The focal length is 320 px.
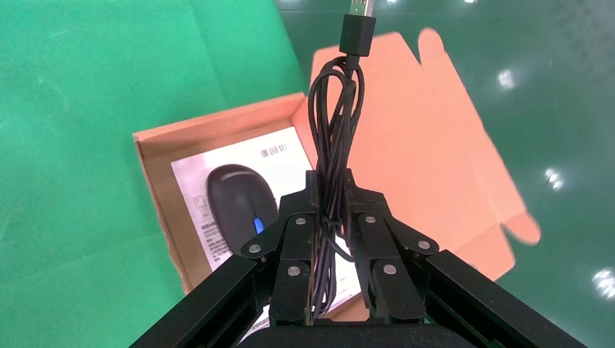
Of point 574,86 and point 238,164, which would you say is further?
point 574,86

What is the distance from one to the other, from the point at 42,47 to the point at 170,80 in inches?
4.86

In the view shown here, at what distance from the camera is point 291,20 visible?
0.469 m

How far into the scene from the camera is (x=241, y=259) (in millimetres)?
95

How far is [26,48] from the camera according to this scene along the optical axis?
320 mm

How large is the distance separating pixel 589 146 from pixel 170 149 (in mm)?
712

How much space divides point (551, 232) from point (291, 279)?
0.547 meters

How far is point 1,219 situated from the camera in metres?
0.273

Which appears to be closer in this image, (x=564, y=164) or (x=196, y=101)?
(x=196, y=101)

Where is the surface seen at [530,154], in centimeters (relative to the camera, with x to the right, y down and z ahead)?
(36.3, -3.9, 51.5)

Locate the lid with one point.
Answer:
[413,145]

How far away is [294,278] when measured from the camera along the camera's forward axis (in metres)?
0.086

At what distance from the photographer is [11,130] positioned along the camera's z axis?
29.5 centimetres

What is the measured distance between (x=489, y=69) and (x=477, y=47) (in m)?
0.043

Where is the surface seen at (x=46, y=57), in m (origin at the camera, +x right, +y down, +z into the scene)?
(-0.273, -0.124, 0.324)

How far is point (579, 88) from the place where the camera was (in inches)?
24.76

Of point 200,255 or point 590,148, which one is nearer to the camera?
point 200,255

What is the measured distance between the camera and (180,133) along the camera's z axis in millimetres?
304
